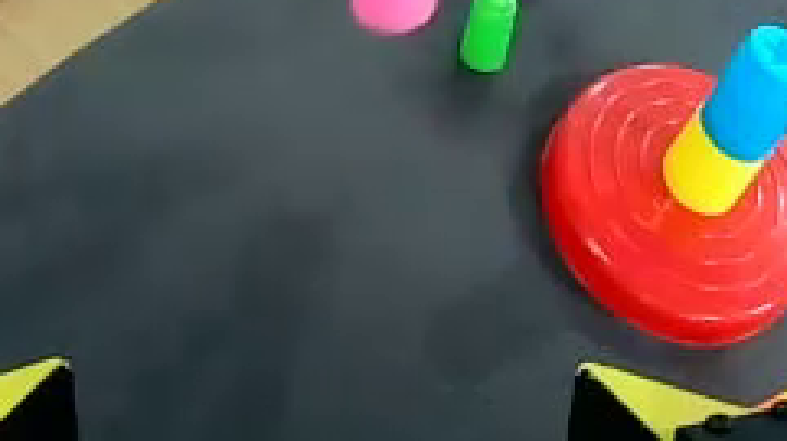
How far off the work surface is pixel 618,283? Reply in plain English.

It's 0.7 inches up.

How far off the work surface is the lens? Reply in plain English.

The camera is at 12.1 inches.

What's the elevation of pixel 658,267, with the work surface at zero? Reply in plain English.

It's 0.9 inches up.

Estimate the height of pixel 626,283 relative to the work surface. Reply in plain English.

Its height is 0.8 inches.

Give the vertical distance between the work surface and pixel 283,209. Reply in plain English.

It's 0.0 inches up.

